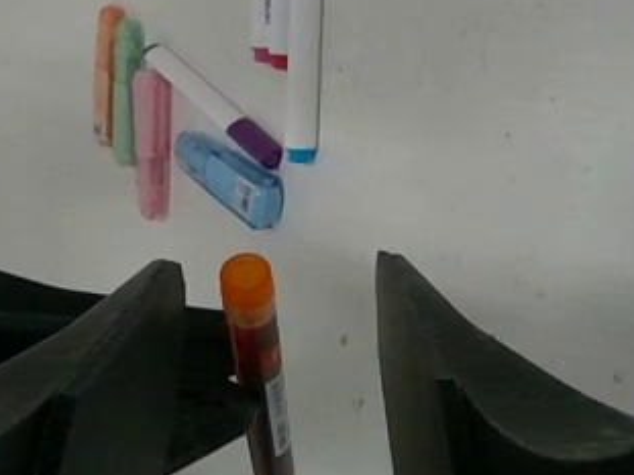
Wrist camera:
- Depth of pixel column 319, row 310 from the viewer?
- about 362mm
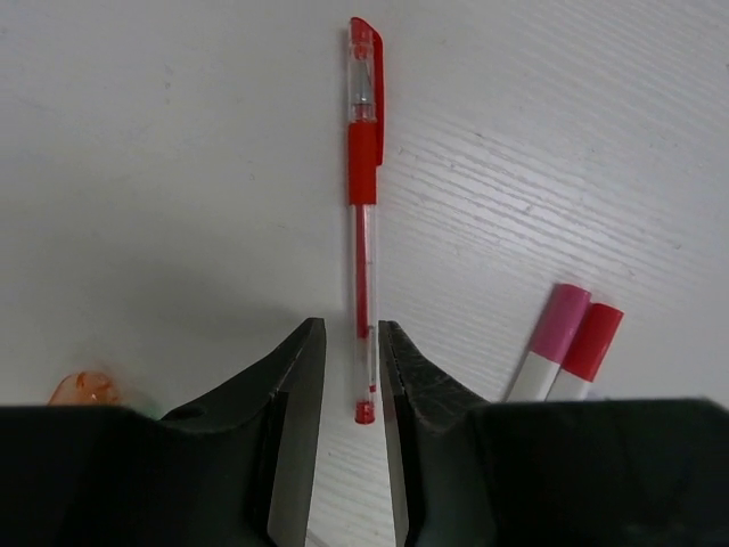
- Depth of pixel column 368, row 57 from the viewer?
- about 161mm
